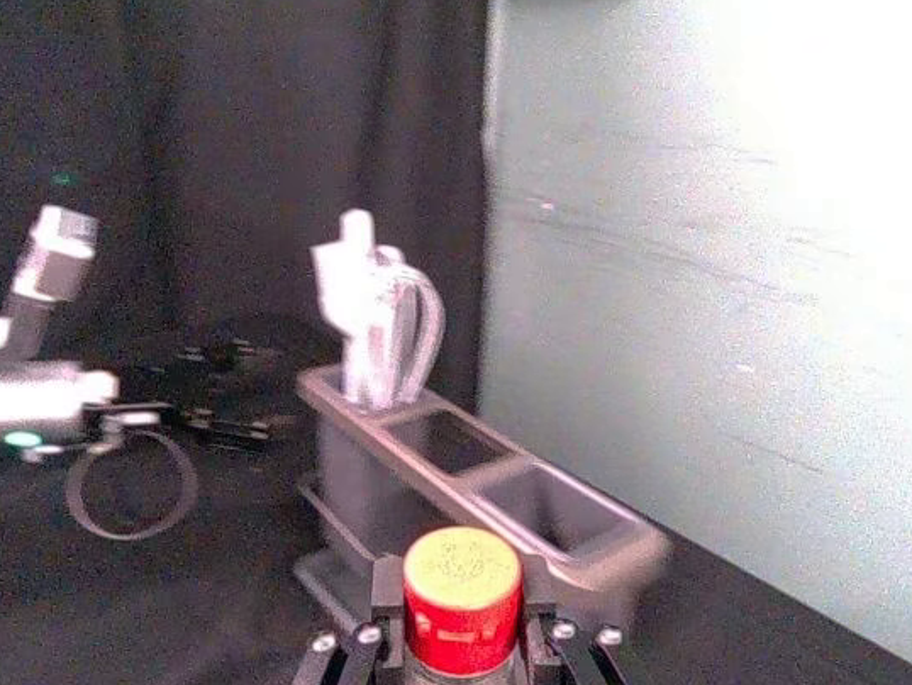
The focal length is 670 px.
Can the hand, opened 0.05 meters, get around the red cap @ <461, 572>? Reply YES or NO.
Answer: YES
